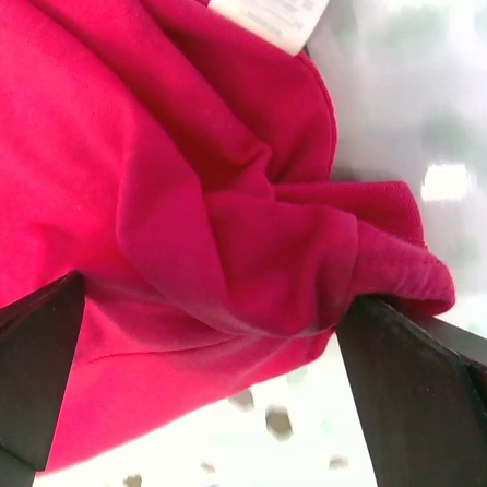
lateral move to align with the pink cloth at pixel x=60, y=118 - Left: 43 mm
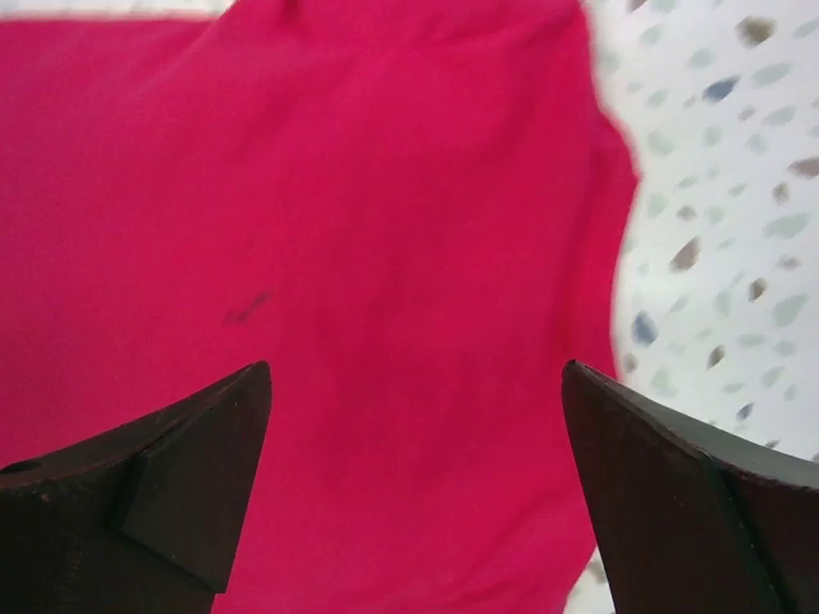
lateral move to align with the pink cloth at pixel x=367, y=197 - Left: 32 mm
